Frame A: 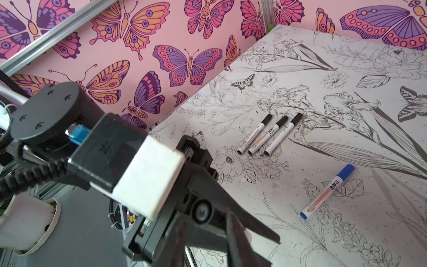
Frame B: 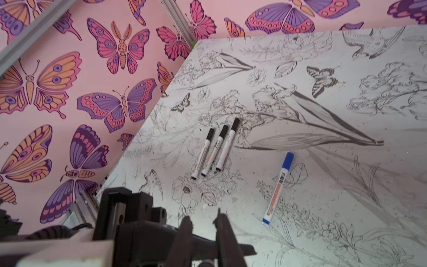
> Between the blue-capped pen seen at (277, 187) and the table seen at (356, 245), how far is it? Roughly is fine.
13 cm
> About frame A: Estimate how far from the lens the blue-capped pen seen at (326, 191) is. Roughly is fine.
36 cm
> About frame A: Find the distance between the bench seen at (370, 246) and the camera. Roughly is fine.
31 cm
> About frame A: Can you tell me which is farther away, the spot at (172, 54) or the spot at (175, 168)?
The spot at (172, 54)
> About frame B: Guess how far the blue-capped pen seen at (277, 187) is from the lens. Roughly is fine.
36 cm
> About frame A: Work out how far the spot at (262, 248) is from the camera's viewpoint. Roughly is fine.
36 cm
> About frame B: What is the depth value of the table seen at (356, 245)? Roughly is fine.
29 cm
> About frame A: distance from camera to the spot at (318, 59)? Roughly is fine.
57 cm
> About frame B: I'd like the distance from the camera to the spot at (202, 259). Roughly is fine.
12 cm
